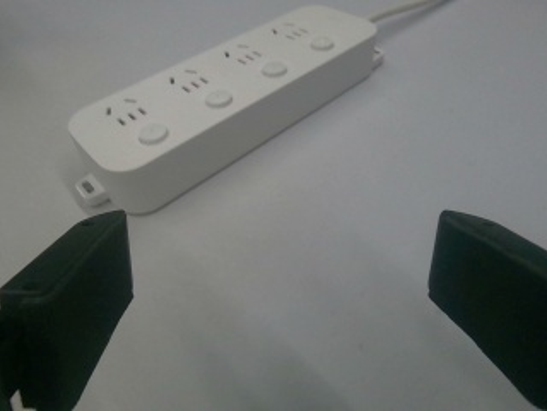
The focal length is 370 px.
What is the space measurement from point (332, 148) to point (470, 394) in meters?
0.14

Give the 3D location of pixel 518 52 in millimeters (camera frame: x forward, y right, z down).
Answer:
(286, 177, -111)

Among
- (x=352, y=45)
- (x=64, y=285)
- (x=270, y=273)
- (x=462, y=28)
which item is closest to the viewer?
(x=64, y=285)

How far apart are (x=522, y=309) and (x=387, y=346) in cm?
7.9

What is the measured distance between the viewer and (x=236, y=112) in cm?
19.2

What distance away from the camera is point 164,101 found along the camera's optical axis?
0.20 metres

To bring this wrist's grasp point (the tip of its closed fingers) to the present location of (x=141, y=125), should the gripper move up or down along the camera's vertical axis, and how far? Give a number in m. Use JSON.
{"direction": "up", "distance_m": 0.047}

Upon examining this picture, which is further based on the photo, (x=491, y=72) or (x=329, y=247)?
(x=491, y=72)

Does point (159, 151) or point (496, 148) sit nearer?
point (159, 151)

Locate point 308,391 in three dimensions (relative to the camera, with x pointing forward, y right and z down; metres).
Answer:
(0.135, 0.012, 0.067)

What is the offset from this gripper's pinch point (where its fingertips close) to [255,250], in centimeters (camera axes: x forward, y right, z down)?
(6.1, -0.7, 1.5)

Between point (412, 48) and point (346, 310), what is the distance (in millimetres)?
227

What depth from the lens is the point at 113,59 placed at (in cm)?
29.7

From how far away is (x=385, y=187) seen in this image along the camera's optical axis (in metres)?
0.20

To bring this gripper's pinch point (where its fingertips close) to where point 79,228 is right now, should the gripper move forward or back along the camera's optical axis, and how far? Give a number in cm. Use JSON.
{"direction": "back", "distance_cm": 3.3}

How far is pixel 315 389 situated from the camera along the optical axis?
135 mm

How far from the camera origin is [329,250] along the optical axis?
0.572 feet

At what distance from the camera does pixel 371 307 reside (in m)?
0.16

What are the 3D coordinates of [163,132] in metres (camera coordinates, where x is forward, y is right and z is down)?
(0.179, -0.055, -0.036)

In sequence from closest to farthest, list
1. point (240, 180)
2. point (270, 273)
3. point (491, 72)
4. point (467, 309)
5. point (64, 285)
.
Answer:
1. point (64, 285)
2. point (467, 309)
3. point (270, 273)
4. point (240, 180)
5. point (491, 72)

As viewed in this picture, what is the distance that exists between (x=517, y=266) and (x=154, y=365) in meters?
0.12

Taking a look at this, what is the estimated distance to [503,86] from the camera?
259mm

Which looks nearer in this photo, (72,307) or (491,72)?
(72,307)

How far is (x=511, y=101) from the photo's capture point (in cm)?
24.8

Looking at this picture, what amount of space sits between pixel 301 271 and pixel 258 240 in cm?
2.5

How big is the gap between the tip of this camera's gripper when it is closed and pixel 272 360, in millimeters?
60
